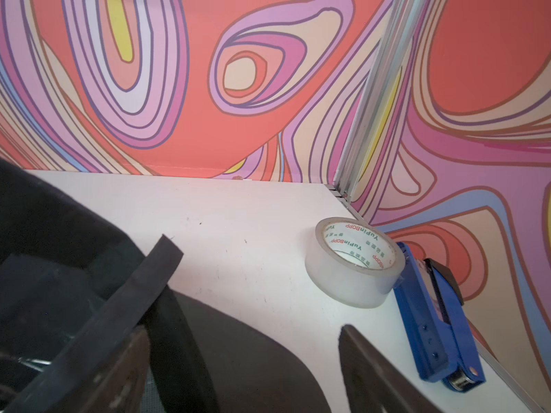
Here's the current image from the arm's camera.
Determine whether point x=468, y=68 or point x=270, y=42 is closer to the camera.
Point x=468, y=68
Is point x=475, y=374 farther from the camera than point x=108, y=137? Write 1 for yes and 0 for no.
0
Estimate the camera's range to point x=337, y=388.
Roughly 19.1 cm
So how far away from us is point x=267, y=172 in this picture?
Roughly 52.5 cm
How much distance lies between point x=267, y=172 and point x=108, y=137, point to point?
Roughly 32.6 cm
